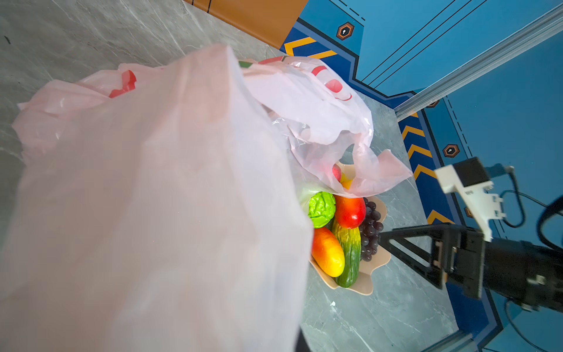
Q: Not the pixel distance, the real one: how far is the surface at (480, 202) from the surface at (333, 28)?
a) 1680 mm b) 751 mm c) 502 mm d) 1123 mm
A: c)
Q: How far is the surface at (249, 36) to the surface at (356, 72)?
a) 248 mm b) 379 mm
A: b)
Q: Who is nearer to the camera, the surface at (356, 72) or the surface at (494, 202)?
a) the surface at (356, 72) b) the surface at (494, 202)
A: b)
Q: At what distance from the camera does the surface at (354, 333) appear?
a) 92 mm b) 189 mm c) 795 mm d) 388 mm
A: d)
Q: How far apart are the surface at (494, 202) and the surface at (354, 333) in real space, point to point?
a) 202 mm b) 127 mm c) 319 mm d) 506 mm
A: c)
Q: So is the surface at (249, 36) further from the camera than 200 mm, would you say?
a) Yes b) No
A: a)
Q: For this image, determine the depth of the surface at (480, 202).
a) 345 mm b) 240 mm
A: b)
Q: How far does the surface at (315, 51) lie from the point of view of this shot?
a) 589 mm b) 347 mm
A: a)
